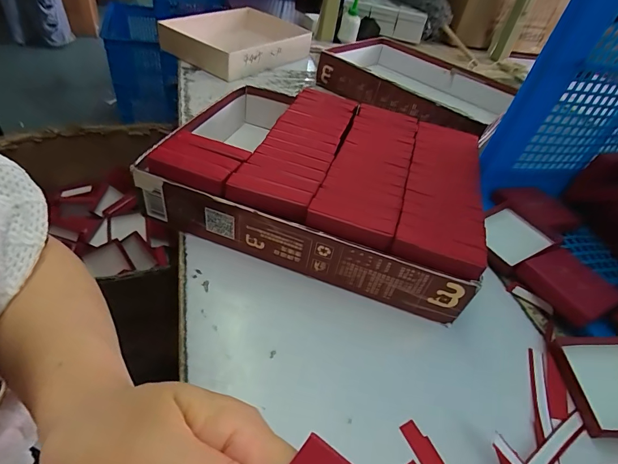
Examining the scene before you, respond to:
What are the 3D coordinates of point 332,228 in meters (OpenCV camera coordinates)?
(0.023, -0.004, 0.356)

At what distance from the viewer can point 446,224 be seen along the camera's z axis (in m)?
0.366

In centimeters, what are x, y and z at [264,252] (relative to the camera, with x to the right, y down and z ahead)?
(-5.0, 2.3, 40.7)

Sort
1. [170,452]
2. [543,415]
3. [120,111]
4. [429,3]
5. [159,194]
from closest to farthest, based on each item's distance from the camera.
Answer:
1. [170,452]
2. [543,415]
3. [159,194]
4. [429,3]
5. [120,111]

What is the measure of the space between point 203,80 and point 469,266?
626 millimetres

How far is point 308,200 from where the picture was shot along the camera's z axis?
1.198 ft

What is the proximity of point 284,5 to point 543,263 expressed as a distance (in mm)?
1140

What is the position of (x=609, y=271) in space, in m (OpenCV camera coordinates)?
(0.400, 0.053, 0.479)

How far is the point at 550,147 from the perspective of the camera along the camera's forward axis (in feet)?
1.640

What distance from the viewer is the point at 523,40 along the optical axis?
1.102 metres

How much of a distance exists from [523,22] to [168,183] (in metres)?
1.133

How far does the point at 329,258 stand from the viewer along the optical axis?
0.379 metres

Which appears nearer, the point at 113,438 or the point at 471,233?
the point at 113,438

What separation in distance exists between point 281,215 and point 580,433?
1.120ft

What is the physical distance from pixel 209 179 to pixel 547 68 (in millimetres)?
416

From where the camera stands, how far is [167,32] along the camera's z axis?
0.774m

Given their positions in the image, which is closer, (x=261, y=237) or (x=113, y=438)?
(x=113, y=438)

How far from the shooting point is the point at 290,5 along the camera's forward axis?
114.2 centimetres

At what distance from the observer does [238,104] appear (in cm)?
60.1

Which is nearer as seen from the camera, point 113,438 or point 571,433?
point 113,438

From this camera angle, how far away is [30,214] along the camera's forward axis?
0.229 metres

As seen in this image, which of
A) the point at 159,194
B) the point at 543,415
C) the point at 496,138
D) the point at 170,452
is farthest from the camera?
the point at 496,138

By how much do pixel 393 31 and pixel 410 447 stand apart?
3.198 ft
